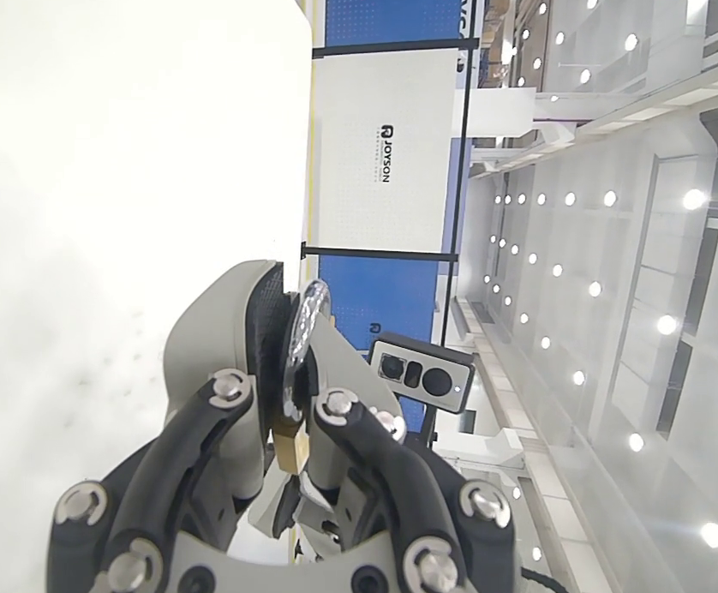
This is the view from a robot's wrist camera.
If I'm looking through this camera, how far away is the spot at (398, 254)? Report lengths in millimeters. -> 3129 millimeters or so.
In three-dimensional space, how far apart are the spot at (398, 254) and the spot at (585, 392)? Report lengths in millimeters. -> About 8421 millimeters.
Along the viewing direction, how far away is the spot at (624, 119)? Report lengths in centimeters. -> I'd say 911.5 centimeters.
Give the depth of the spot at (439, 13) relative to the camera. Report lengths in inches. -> Close to 105.0 inches.
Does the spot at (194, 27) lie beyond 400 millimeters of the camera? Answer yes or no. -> no
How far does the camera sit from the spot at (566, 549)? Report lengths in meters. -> 8.486 meters, roughly.
